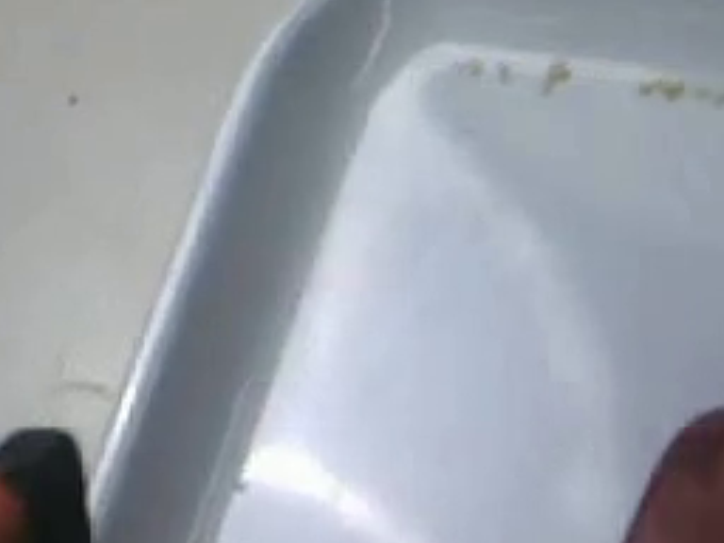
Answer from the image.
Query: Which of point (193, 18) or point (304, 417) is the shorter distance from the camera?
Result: Point (304, 417)
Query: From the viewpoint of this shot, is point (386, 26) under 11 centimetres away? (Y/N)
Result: N
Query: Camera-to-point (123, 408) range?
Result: 20.9 centimetres
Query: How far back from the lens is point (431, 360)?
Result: 19.2 centimetres
